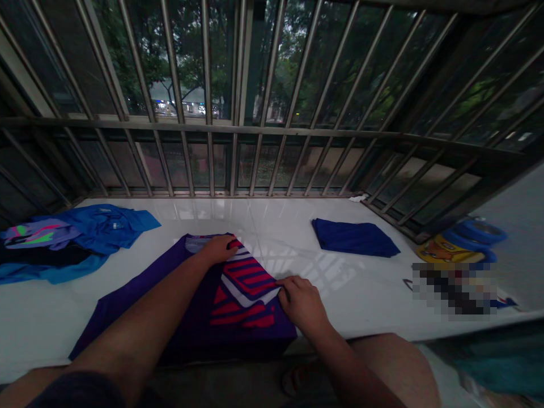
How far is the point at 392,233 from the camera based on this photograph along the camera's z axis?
88.2 centimetres

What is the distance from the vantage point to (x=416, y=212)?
33.36 inches

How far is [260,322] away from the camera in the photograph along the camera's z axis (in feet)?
1.40

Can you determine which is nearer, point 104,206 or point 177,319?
point 177,319

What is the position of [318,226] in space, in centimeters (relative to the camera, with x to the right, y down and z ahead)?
(18.0, 11.8, 77.1)

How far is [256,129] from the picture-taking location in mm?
644

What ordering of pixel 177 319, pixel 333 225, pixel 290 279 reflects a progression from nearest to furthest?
pixel 177 319, pixel 290 279, pixel 333 225

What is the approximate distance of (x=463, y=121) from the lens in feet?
2.22

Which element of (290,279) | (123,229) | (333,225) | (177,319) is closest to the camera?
(177,319)

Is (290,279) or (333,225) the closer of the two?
(290,279)

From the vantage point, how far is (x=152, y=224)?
643 millimetres

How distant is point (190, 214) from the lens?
37.59 inches

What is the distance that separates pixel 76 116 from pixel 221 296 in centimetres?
90.7

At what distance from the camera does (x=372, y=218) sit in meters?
0.97

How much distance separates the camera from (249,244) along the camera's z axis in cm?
122.3

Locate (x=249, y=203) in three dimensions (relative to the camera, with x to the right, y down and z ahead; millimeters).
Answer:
(-134, -5, 979)

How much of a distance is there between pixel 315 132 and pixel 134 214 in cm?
84.2

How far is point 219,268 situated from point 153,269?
0.19 m

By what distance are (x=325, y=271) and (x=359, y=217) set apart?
0.82 metres

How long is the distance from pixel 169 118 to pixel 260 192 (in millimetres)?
591

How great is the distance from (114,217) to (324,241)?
0.79 metres

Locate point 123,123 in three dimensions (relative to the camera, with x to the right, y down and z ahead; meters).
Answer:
(-0.523, -0.381, 0.524)
